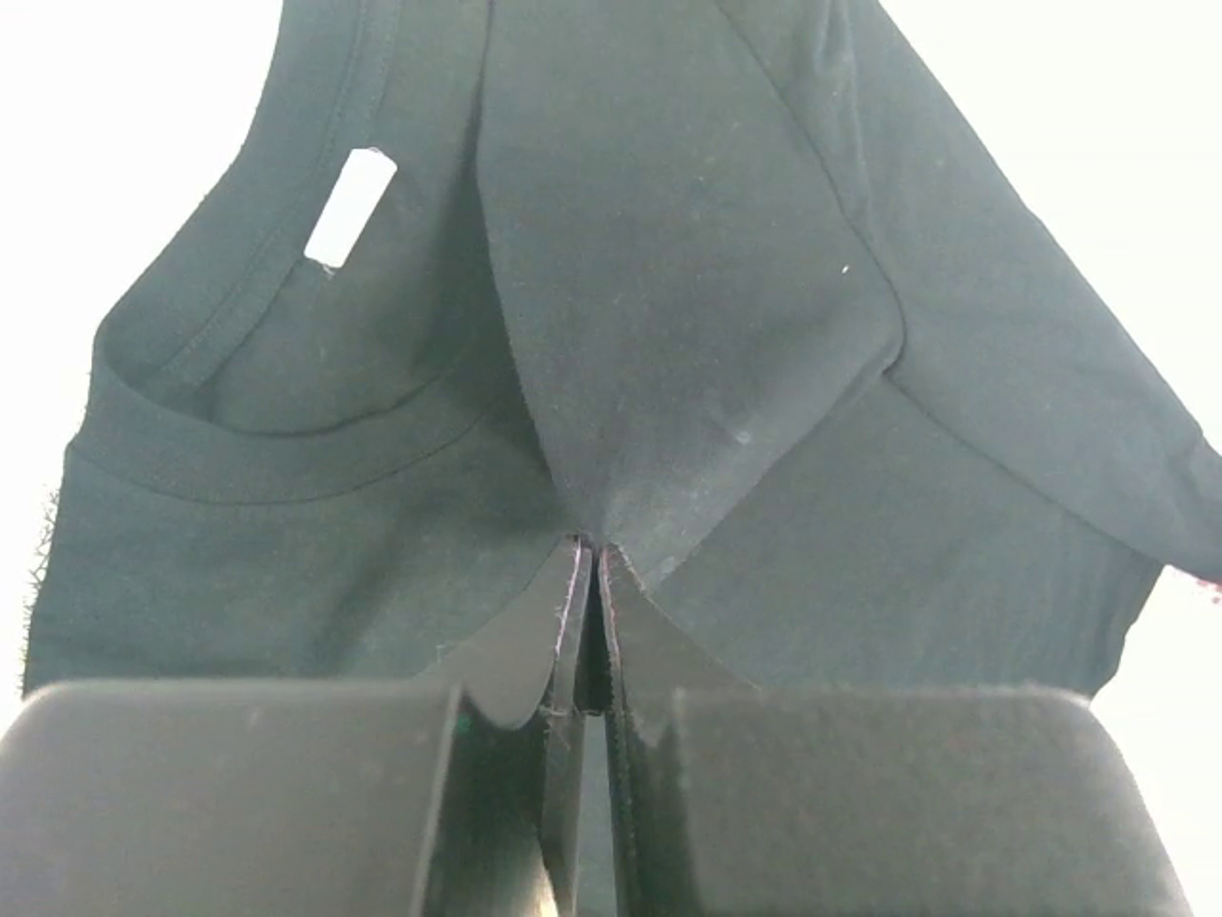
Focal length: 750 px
Q1. For a person standing where the camera is and facing the same way, which hand, right or left, is farther from the small white label at (367, 172)?
A1. right

Q2. Left or right: which direction should I push the small white label at (367, 172) to close its gap with the photo's centre line?
A2. right

